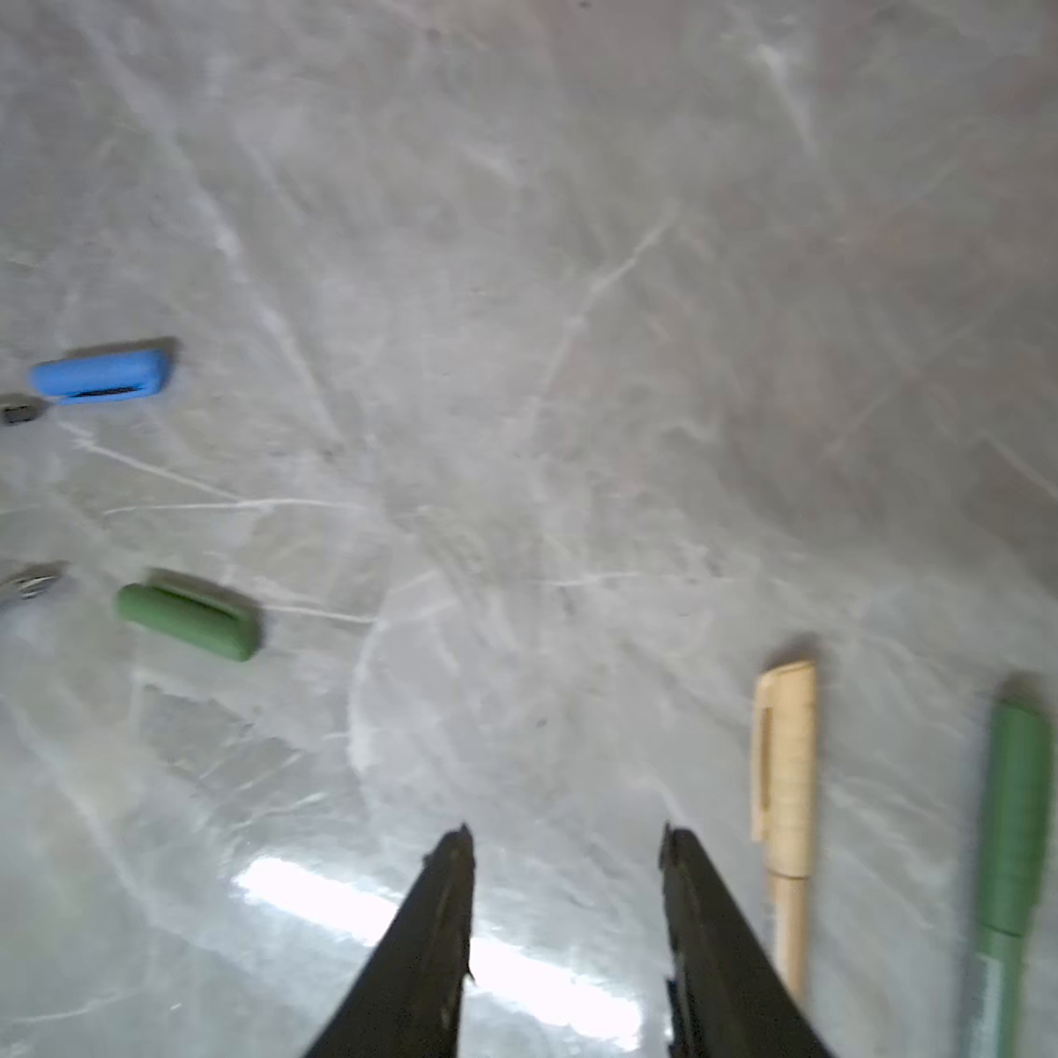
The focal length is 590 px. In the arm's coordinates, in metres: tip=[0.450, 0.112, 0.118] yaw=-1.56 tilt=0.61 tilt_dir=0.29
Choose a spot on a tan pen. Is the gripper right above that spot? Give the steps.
Tan pen: pixel (786, 798)
Spot straight below the gripper: (621, 730)
Error right in the picture ~ 0.050 m
Error up in the picture ~ -0.015 m
Picture right, in the arm's axes = (cos(yaw), sin(yaw)) = (cos(-1.56), sin(-1.56)) = (0.011, -1.000)
Picture up, in the arm's axes = (-sin(yaw), cos(yaw)) = (1.000, 0.011)
Move = error right * picture right + error up * picture up = 0.050 * (0.011, -1.000) + (-0.015) * (1.000, 0.011) = (-0.014, -0.050) m
Goal = tip + move = (0.450, 0.112) + (-0.014, -0.050) = (0.436, 0.062) m
Distance to move = sqrt((-0.014)**2 + (-0.050)**2) = 0.052 m
Lined up (within 0.02 m)? 0.052 >= 0.02, so no
